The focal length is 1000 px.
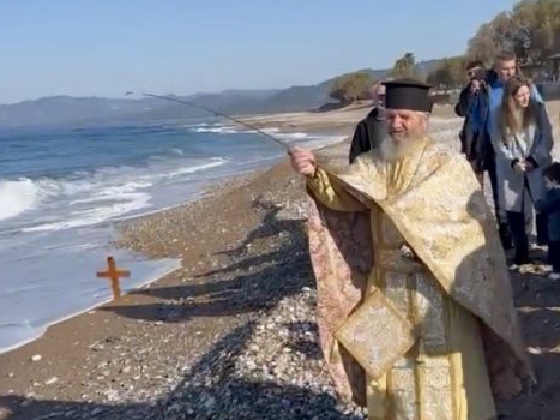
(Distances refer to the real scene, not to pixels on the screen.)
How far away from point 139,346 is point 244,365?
3108mm

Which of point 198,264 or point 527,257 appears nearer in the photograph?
point 527,257

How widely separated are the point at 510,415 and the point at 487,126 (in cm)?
377

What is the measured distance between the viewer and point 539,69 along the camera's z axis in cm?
5567

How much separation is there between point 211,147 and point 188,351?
4918cm

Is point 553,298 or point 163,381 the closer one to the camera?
point 553,298

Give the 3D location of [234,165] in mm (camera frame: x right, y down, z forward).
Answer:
(-1800, -1799, 40289)

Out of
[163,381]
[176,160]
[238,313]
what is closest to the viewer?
[163,381]

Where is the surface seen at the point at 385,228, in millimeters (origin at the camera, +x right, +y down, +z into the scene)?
(503, 89, 4749)

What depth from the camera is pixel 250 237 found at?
52.1ft

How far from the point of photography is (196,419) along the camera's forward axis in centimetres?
675

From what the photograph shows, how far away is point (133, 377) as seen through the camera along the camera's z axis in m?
9.00

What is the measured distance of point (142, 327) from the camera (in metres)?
11.0

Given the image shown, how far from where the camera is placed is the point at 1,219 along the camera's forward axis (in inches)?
1086

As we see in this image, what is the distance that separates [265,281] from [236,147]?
148ft

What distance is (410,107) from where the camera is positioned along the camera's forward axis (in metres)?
4.75

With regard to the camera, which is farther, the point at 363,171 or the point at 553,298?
the point at 553,298

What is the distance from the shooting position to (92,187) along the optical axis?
117ft

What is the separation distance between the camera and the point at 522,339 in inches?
190

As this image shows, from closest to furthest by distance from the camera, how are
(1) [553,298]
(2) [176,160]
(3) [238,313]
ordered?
(1) [553,298] → (3) [238,313] → (2) [176,160]

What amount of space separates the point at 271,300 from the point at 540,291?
3.52 meters

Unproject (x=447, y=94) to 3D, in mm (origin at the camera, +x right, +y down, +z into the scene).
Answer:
(10695, -7384, 63163)

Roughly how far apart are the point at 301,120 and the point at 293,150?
7336cm
